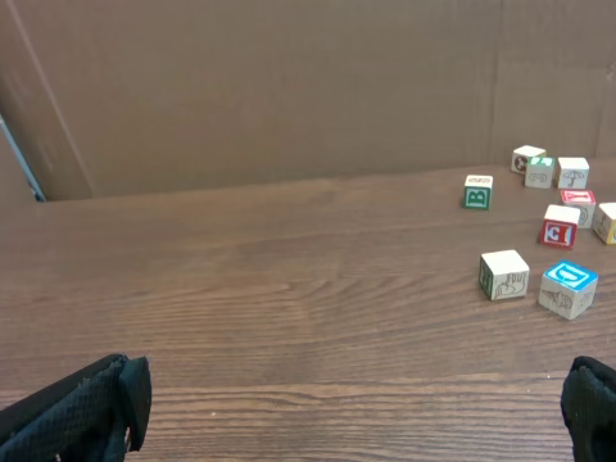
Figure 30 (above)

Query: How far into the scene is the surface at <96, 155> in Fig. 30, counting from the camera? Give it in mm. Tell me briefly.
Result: It's roughly 713 millimetres from the lens.
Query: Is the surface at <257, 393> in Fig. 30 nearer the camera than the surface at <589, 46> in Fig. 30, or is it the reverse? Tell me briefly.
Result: The surface at <257, 393> in Fig. 30 is nearer the lens.
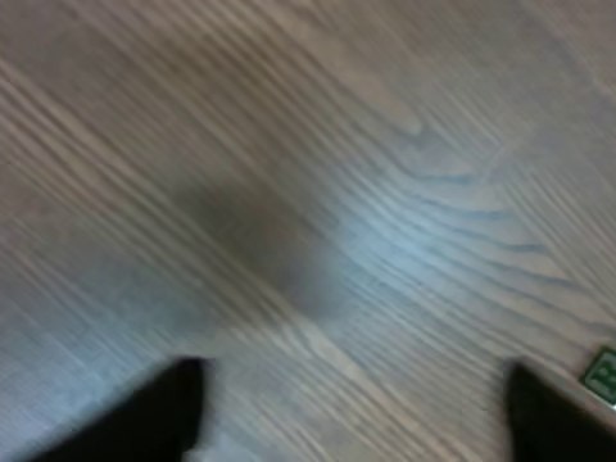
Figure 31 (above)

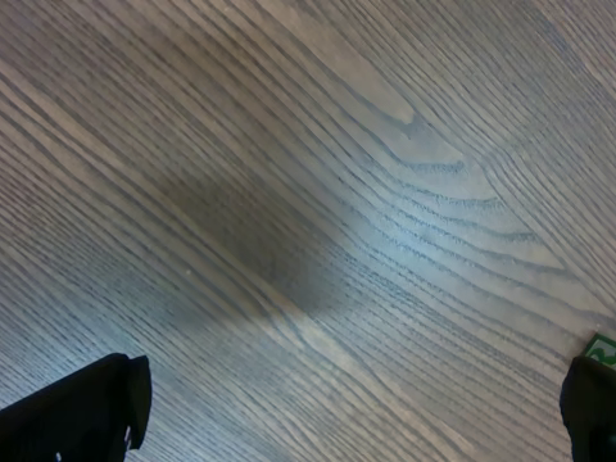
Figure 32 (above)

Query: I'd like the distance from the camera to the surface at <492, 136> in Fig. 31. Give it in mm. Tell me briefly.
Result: Approximately 230 millimetres.
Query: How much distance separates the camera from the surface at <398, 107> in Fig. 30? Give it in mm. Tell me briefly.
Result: Maybe 575 millimetres.
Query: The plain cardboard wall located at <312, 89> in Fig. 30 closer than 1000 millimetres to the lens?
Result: yes
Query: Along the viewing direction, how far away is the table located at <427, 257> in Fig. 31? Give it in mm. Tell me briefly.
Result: It's 235 millimetres away.
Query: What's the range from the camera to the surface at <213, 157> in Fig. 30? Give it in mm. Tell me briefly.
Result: I'd estimate 671 millimetres.
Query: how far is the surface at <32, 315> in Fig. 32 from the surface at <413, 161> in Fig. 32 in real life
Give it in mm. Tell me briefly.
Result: 217 millimetres or so.
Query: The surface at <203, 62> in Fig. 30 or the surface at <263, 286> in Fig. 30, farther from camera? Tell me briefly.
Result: It would be the surface at <203, 62> in Fig. 30.
